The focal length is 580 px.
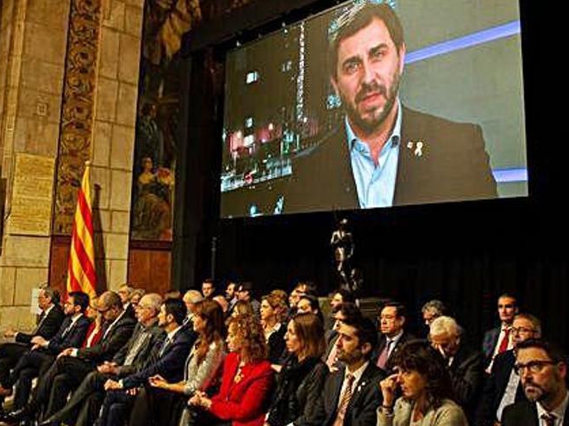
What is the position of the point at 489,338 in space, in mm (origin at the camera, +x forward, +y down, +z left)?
(4333, 957, -1557)

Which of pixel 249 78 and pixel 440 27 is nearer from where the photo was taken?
pixel 440 27

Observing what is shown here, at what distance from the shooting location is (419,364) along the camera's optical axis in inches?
92.8

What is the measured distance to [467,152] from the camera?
5114 mm

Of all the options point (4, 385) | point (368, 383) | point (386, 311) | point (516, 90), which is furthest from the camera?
point (4, 385)

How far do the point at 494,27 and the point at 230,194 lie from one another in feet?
13.4

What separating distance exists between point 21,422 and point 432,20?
17.0 feet

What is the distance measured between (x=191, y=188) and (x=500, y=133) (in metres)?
4.76

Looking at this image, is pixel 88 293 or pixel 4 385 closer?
pixel 4 385

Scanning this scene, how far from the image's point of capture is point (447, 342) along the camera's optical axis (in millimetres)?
3436

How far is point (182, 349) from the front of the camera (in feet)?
13.9

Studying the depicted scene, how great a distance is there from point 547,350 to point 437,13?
4.17m

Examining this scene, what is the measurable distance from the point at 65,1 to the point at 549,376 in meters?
7.88

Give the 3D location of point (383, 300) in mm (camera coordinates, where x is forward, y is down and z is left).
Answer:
(5597, 855, -960)

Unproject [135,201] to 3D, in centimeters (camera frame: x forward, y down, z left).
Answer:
(845, -16, 212)

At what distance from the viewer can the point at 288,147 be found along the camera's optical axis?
712 centimetres

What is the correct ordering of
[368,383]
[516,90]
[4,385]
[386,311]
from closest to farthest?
1. [368,383]
2. [386,311]
3. [516,90]
4. [4,385]

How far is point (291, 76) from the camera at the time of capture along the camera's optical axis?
7140 millimetres

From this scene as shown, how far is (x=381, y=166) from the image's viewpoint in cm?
589

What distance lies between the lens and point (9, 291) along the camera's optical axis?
286 inches

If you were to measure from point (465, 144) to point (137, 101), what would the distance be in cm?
517

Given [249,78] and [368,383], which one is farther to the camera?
[249,78]

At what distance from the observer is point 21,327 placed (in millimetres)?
7302
